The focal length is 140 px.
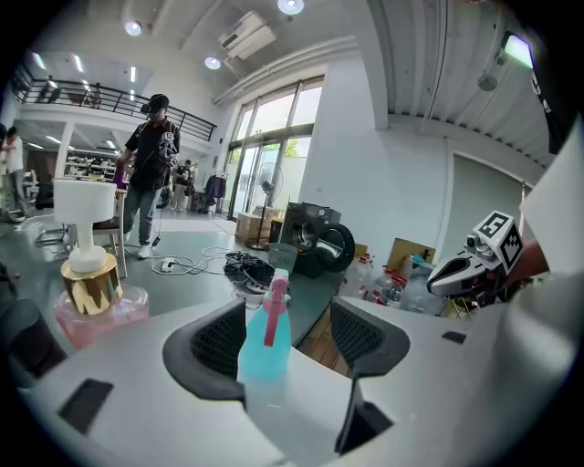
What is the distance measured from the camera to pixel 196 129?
13.967 ft

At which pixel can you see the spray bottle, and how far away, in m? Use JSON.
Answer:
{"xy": [265, 351], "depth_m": 0.160}

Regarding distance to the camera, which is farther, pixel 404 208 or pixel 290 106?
pixel 290 106

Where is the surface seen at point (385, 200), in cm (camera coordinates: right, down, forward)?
(146.7, -47.3, 188.0)

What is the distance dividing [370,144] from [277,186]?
226.8 centimetres

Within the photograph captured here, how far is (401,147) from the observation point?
1.669m

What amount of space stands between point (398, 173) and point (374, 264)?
147.2 centimetres

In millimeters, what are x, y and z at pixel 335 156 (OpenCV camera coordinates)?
(813, -1355, 2288)

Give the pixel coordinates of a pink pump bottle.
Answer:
[92,293]

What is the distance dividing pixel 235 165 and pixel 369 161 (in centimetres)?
417.0

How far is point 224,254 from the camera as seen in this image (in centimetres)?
181.5

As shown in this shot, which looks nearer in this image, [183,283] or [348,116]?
[183,283]

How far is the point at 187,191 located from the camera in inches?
156.52

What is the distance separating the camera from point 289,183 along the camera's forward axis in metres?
3.248

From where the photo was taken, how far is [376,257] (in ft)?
6.439

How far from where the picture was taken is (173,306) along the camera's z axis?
72.9cm

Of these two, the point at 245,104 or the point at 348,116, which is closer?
the point at 348,116

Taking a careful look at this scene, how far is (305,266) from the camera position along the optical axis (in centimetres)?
174.7

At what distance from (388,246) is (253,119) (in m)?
5.452
